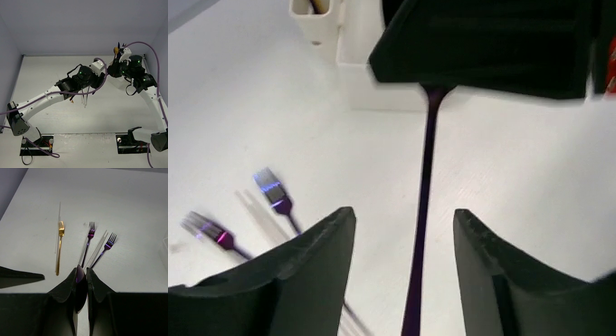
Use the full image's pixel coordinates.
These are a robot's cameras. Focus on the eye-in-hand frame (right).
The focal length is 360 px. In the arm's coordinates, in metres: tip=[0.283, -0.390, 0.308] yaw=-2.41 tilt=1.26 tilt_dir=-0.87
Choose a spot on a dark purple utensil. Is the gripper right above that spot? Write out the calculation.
Dark purple utensil: at (422, 225)
Where the gripper would land: (392, 279)
Gap right in the picture ≈ 0.035 m
Gap up in the picture ≈ 0.064 m
Picture right, in the arm's axes = (cos(yaw), sin(yaw)) = (cos(-2.41), sin(-2.41)) = (-0.744, -0.668)
Picture up, in the arm's axes = (-sin(yaw), cos(yaw)) = (0.668, -0.744)
Move = gap right · picture right + gap up · picture up = 0.035 · (-0.744, -0.668) + 0.064 · (0.668, -0.744) = (0.017, -0.071) m
Target = tip + move = (0.283, -0.390) + (0.017, -0.071) = (0.300, -0.461) m
Length of the move = √(0.017² + (-0.071)²) = 0.073 m
Lined up (within 0.02 m)? 0.073 ≥ 0.02, so no
